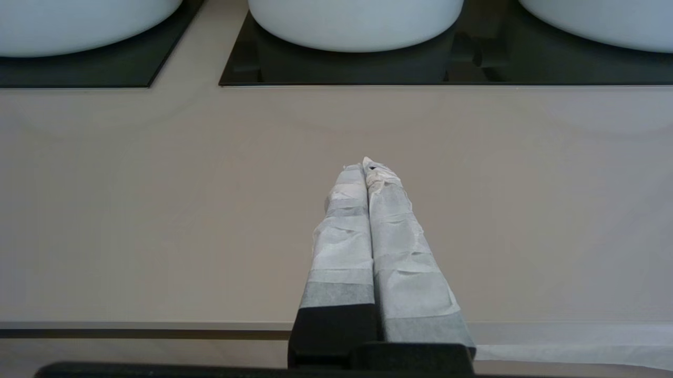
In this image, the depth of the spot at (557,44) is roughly 40cm.
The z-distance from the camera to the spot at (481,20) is 44cm.
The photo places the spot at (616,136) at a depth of 30cm.
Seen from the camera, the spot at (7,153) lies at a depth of 31cm.
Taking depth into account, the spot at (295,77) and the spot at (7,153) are 28cm apart.
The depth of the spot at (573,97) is 34cm.
